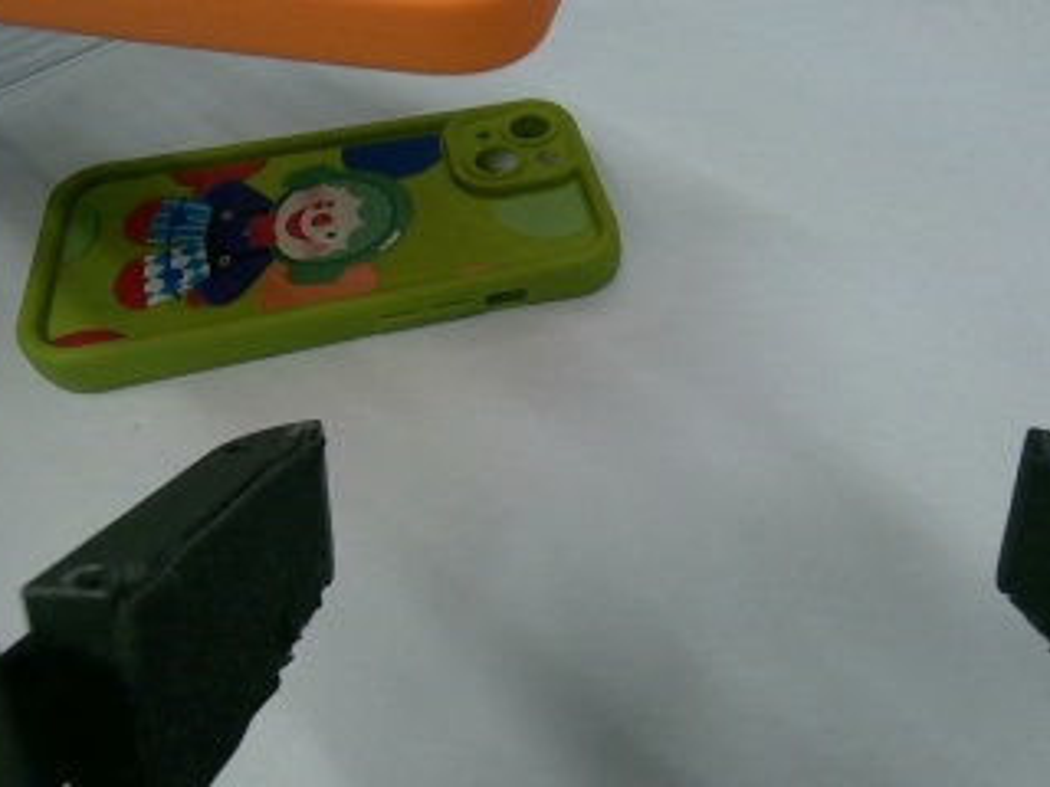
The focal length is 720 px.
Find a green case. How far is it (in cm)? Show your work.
Position in the image: (237, 254)
Edges: (28, 292), (595, 179)
Size in the image = sqrt((595 - 28)^2 + (292 - 179)^2) = 578 px
Physical size: about 14.8 cm
Distance = focal length * physical size / size in the image = 720 * 14.8 / 578 = 18.4 cm
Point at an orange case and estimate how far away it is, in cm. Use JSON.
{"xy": [431, 37], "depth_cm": 9.8}
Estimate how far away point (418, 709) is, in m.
0.13
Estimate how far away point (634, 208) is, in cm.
21.4
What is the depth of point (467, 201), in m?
0.20
